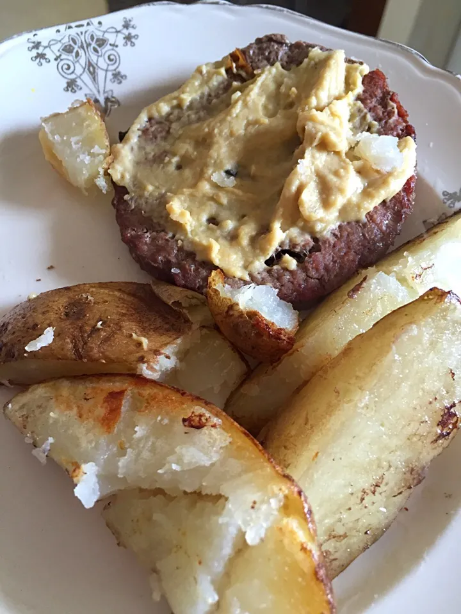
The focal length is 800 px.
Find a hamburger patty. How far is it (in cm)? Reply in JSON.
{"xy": [307, 254], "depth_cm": 25.0}
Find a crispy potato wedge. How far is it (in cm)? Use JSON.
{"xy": [253, 318], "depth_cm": 22.0}
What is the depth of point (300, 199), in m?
0.24
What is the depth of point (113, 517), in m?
0.21
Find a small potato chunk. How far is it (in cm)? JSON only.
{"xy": [77, 145], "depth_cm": 26.3}
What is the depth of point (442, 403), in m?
0.21
